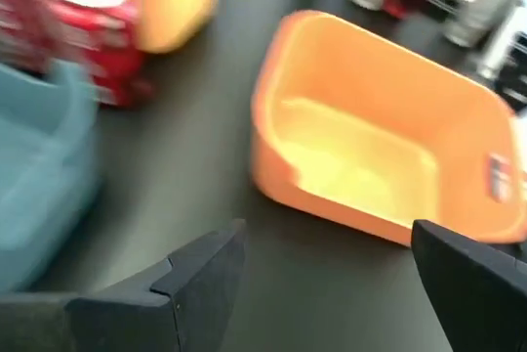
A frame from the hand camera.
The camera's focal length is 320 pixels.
Operator: Tell me how much farther the gripper must advance to line up with the orange bin seen at <395, 167>. Use cm. A rough figure will do. Reply in plain English.
Robot: 31cm from the fingertips.
Operator: Is the orange bin seen at <395, 167> on the left or right of the gripper as seen in the photo? Reply in plain English.
Robot: Right.
Operator: Would a 10cm advance of the TCP along its approach vector fall short of the small sticker seen at <499, 180>? Write 1 for yes and 0 for no.
Robot: 1
Operator: Which way, and how far, should the hand shift sideways to be centered on the small sticker seen at <499, 180>? Use cm. A rough figure will do. Reply in plain English.
Robot: 21cm to the right.
